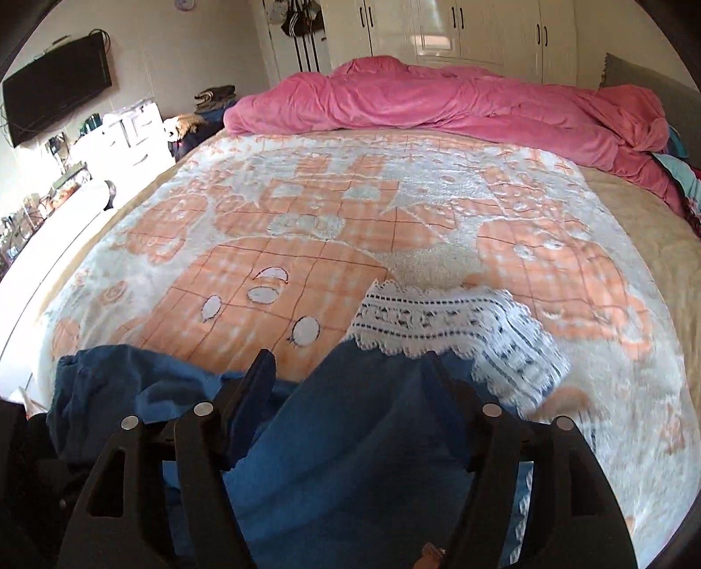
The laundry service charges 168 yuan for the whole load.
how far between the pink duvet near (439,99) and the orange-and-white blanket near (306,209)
about 19.8 inches

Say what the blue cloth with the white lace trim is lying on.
The blue cloth is lying on the patterned blanket on the bed.

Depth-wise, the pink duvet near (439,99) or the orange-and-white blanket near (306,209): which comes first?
the orange-and-white blanket

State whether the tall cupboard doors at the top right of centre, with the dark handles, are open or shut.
Shut

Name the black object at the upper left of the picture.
It is a flat-screen television mounted on the wall.

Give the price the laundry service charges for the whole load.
168 yuan

